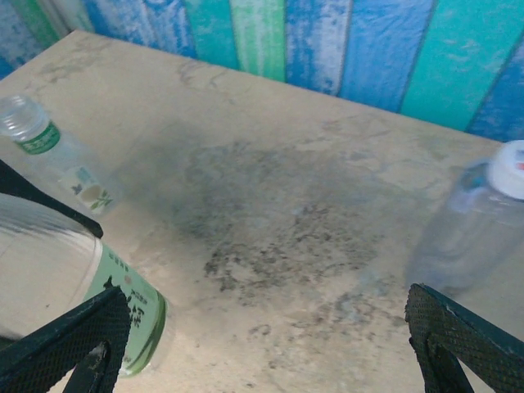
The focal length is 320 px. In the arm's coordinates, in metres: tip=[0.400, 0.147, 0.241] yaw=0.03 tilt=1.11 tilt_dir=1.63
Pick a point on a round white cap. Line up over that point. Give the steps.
Round white cap: pixel (512, 168)
Where the gripper would land: (286, 383)
Gap right in the picture ≈ 0.135 m
Gap up in the picture ≈ 0.086 m
Picture right, in the arm's axes = (cos(yaw), sin(yaw)) = (cos(0.03), sin(0.03)) = (1.000, 0.030)
Picture up, in the arm's axes = (-sin(yaw), cos(yaw)) = (-0.030, 1.000)
Move = gap right × picture right + gap up × picture up = 0.135 × (1.000, 0.030) + 0.086 × (-0.030, 1.000) = (0.132, 0.090) m
Target = tip + move = (0.400, 0.147) + (0.132, 0.090) = (0.532, 0.237) m
Length of the move = √(0.132² + 0.090²) = 0.160 m
Lined up already (within 0.02 m)? 0.160 ≥ 0.02, so no
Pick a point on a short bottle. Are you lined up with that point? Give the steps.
Short bottle: pixel (49, 156)
Where the gripper would land: (286, 383)
Gap right in the picture ≈ -0.228 m
Gap up in the picture ≈ 0.189 m
Picture right, in the arm's axes = (cos(yaw), sin(yaw)) = (cos(0.03), sin(0.03)) = (1.000, 0.030)
Picture up, in the arm's axes = (-sin(yaw), cos(yaw)) = (-0.030, 1.000)
Move = gap right × picture right + gap up × picture up = -0.228 × (1.000, 0.030) + 0.189 × (-0.030, 1.000) = (-0.234, 0.182) m
Target = tip + move = (0.400, 0.147) + (-0.234, 0.182) = (0.166, 0.329) m
Length of the move = √((-0.234)² + 0.182²) = 0.296 m
Lined up (within 0.02 m)? 0.296 ≥ 0.02, so no
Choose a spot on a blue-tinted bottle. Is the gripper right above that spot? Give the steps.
Blue-tinted bottle: pixel (475, 230)
Where the gripper would land: (286, 383)
Gap right in the picture ≈ 0.132 m
Gap up in the picture ≈ 0.074 m
Picture right, in the arm's axes = (cos(yaw), sin(yaw)) = (cos(0.03), sin(0.03)) = (1.000, 0.030)
Picture up, in the arm's axes = (-sin(yaw), cos(yaw)) = (-0.030, 1.000)
Move = gap right × picture right + gap up × picture up = 0.132 × (1.000, 0.030) + 0.074 × (-0.030, 1.000) = (0.130, 0.078) m
Target = tip + move = (0.400, 0.147) + (0.130, 0.078) = (0.530, 0.225) m
Length of the move = √(0.130² + 0.078²) = 0.152 m
Lined up (within 0.02 m)? 0.152 ≥ 0.02, so no
